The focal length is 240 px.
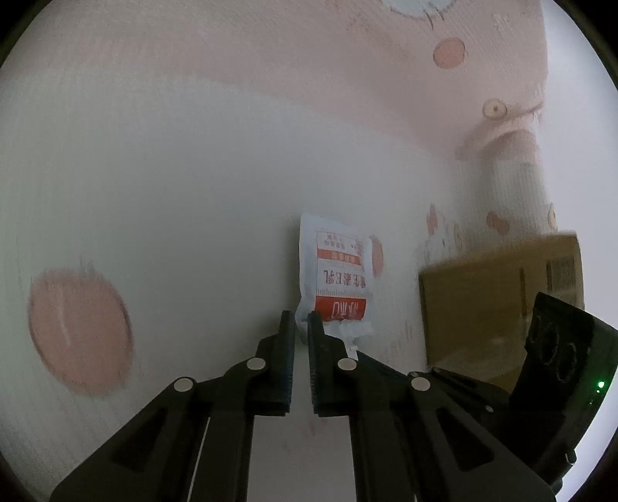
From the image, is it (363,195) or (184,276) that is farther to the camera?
(363,195)

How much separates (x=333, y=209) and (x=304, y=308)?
78 millimetres

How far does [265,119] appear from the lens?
0.139m

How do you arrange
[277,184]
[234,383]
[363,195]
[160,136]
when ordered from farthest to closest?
[363,195] > [277,184] > [160,136] > [234,383]

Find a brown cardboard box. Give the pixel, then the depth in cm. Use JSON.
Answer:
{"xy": [498, 301], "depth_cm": 17.3}

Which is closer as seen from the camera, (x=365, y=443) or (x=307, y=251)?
(x=365, y=443)

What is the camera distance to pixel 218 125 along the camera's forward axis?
11.6 centimetres

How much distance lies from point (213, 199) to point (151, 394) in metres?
0.099

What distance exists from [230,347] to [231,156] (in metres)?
0.102

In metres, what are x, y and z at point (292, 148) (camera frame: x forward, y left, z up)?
(0.153, 0.010, 0.076)

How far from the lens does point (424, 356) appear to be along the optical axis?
23.3cm

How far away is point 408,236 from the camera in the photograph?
9.60 inches

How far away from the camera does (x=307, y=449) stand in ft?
0.394

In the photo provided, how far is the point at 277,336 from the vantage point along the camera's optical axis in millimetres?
99

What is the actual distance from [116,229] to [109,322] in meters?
0.039

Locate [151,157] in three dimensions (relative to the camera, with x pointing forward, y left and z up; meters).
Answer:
(0.090, 0.076, 0.049)

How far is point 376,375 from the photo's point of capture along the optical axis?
71 mm

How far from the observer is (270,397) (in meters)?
0.066
